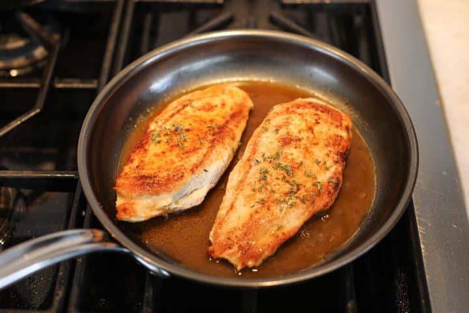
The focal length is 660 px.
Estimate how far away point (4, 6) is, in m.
0.648
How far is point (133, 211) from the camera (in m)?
0.511
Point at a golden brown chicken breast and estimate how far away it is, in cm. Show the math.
Pixel: (281, 180)
Edges: (227, 259), (331, 107)
Apparent span = √((331 - 227)² + (259 - 107)²) = 184 px
Actual span ≈ 14.7 cm
Depth = focal length × actual span / apparent span = 660 × 14.7 / 184 = 52.7 cm
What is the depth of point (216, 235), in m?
0.501
